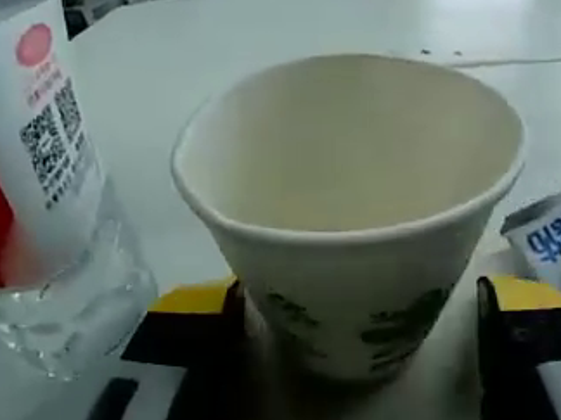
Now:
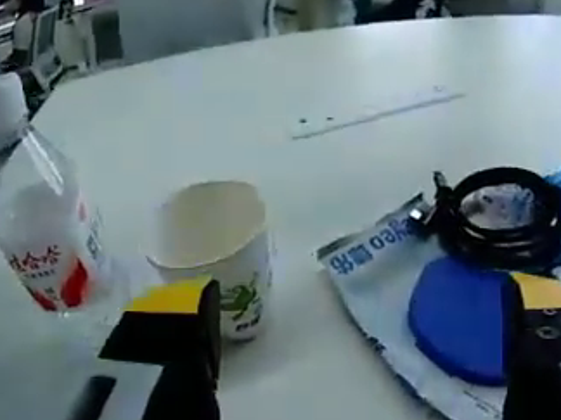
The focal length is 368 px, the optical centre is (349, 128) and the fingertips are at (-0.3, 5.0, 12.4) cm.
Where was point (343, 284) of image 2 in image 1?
[552, 275]
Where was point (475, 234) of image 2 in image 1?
out of view
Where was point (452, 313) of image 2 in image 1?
out of view
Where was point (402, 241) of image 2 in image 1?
out of view
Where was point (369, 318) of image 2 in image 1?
out of view
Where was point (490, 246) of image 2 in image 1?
out of view
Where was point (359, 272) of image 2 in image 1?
out of view
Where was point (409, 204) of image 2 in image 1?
out of view
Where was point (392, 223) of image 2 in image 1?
out of view
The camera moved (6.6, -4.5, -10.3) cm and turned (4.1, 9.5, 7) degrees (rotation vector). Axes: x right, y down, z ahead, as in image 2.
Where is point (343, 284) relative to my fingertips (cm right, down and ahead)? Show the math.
Same point in image 1: (552, 275)
Lens distortion: too large to triangulate
Estimated depth ≈ 22.3 cm
Right of the camera ≈ -0.4 cm
Down from the camera ≈ 10.1 cm
From the fingertips = (right, down, depth) - fingertips = (-0.4, 10.1, 22.3) - (-0.3, 5.0, 12.4) = (-0.1, 5.1, 9.9) cm
Would the fingertips close on that exact spot? no
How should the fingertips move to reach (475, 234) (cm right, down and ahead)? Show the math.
Same point in image 1: out of view, so can't triangulate
Estimated depth ≈ 24.3 cm
Right of the camera ≈ 9.0 cm
Down from the camera ≈ 7.5 cm
From the fingertips = (right, down, depth) - fingertips = (9.0, 7.5, 24.3) - (-0.3, 5.0, 12.4) = (9.3, 2.5, 11.9) cm
Would the fingertips close on that exact spot? no
